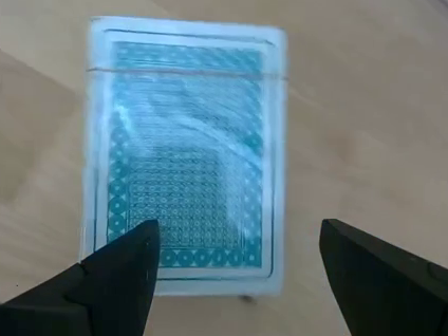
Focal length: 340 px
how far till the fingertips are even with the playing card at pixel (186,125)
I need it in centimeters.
2.1 cm.
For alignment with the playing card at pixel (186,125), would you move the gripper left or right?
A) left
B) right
A)
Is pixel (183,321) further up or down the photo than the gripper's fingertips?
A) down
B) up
A)
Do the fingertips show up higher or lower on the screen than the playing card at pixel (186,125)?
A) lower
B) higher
A)
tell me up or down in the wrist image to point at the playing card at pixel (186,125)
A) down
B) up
B)
